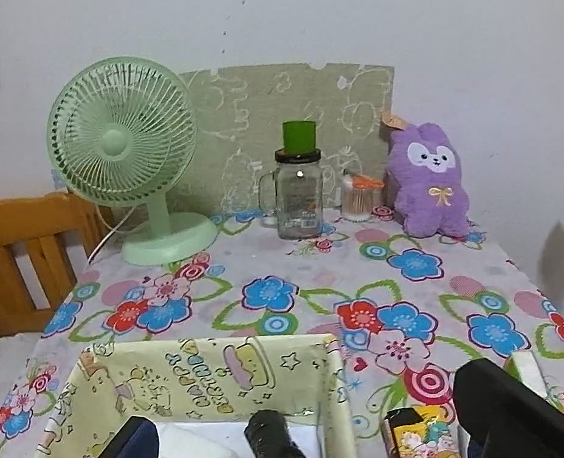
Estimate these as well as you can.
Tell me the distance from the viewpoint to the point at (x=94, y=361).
Approximately 25.2 cm.
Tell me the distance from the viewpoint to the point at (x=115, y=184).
Approximately 48.1 cm.
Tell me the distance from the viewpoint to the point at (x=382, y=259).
Approximately 54.5 cm.
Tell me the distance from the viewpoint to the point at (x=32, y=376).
Approximately 35.6 cm.
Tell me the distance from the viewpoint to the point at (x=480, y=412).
Approximately 6.7 cm.
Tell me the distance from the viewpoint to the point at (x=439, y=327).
Approximately 39.4 cm.
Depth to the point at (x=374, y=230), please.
Estimated at 63.8 cm.
